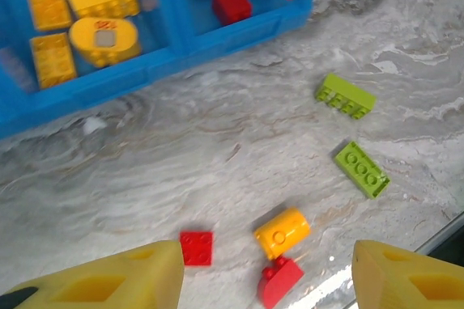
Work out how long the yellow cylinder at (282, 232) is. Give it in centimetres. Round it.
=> Approximately 5 centimetres.
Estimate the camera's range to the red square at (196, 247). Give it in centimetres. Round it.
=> Around 29 centimetres.
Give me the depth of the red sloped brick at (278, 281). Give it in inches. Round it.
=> The camera is 11 inches from the red sloped brick at (278, 281).
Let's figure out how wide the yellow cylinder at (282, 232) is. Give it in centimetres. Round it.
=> I'd say 3 centimetres.
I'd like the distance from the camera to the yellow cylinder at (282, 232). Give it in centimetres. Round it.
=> Approximately 30 centimetres.
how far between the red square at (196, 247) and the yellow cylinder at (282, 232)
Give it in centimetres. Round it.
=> About 8 centimetres, straight-line.
